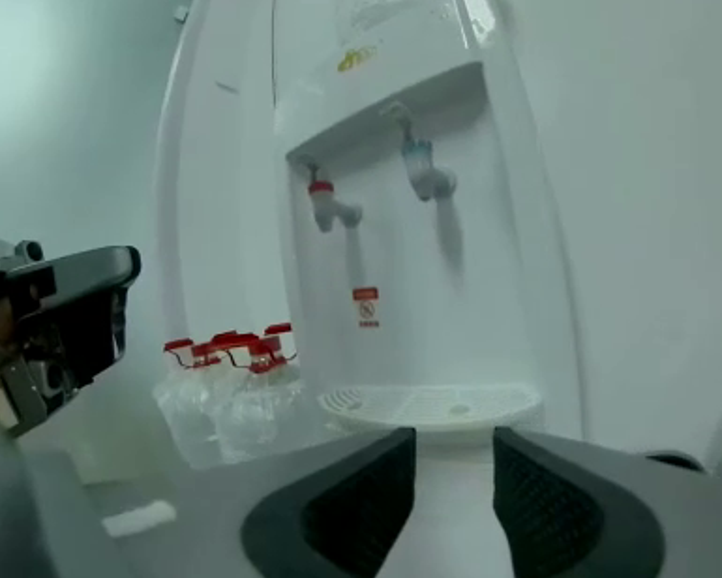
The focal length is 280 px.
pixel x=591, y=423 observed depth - 29.5 cm
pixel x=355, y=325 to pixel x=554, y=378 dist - 21.3 cm
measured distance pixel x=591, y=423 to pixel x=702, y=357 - 18.7 cm
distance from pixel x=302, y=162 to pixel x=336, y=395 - 27.7 cm
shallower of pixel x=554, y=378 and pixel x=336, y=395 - Pixel x=554, y=378
